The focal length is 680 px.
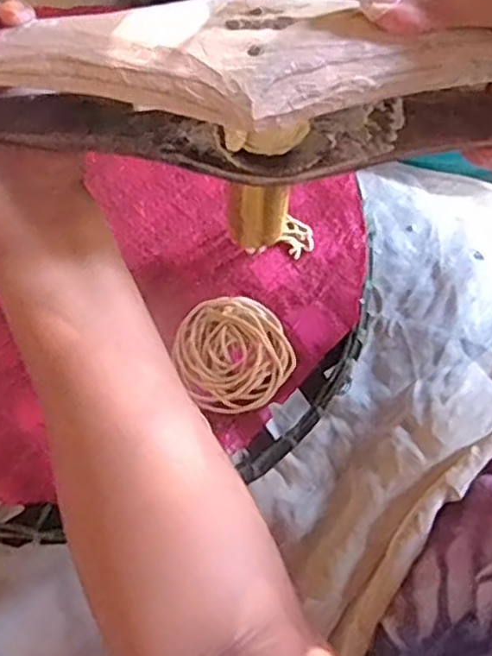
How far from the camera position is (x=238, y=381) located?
0.400m

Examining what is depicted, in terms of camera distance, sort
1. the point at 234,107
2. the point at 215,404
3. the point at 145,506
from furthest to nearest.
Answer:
the point at 215,404 → the point at 145,506 → the point at 234,107

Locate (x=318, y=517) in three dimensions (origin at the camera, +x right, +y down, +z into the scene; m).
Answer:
(0.048, 0.124, 0.457)

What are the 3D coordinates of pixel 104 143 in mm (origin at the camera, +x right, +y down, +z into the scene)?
(-64, -83, 300)

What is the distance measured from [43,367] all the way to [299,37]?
0.572 ft

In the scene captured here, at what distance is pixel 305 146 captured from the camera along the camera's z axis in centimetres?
30.3

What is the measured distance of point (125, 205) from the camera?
1.442 ft

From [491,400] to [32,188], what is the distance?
30.7 centimetres

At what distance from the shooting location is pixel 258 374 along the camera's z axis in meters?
0.401

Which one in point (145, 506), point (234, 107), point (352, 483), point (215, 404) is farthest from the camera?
point (352, 483)

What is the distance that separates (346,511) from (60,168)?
11.06 inches

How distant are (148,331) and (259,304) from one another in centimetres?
11.2

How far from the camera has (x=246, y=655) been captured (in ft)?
0.903

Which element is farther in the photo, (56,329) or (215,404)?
(215,404)

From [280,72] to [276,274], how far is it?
0.603 feet

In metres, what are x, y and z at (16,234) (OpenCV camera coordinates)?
(-0.101, -0.042, 0.298)

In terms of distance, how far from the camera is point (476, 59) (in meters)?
0.256

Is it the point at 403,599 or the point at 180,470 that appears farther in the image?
the point at 403,599

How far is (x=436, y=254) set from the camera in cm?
50.5

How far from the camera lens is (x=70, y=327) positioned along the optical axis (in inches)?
11.70

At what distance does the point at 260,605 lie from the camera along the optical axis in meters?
0.289

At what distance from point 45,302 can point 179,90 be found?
110 millimetres

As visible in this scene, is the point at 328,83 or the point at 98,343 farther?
the point at 98,343
